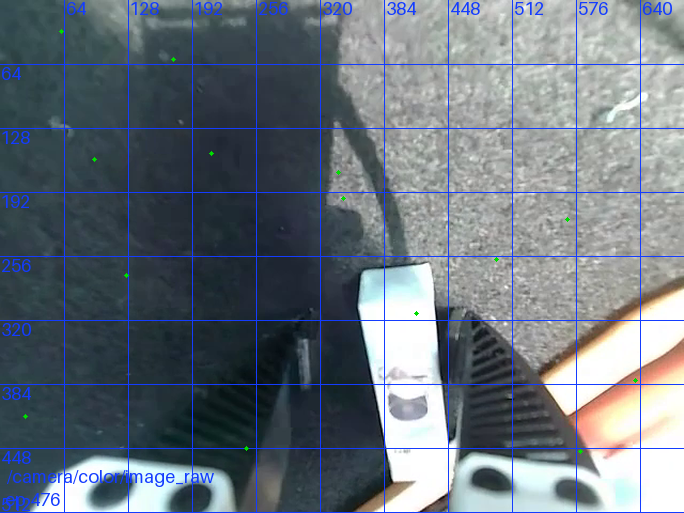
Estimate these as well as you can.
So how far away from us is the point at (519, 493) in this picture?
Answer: approx. 7 cm
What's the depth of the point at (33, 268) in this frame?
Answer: approx. 13 cm
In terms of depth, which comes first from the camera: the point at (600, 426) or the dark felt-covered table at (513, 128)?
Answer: the dark felt-covered table at (513, 128)
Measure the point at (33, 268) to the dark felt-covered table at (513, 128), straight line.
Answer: approx. 13 cm
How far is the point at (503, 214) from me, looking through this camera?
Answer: approx. 12 cm
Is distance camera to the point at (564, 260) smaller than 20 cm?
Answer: yes
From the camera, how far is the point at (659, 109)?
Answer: approx. 11 cm
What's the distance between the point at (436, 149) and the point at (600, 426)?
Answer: approx. 9 cm
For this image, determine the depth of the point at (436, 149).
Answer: approx. 11 cm
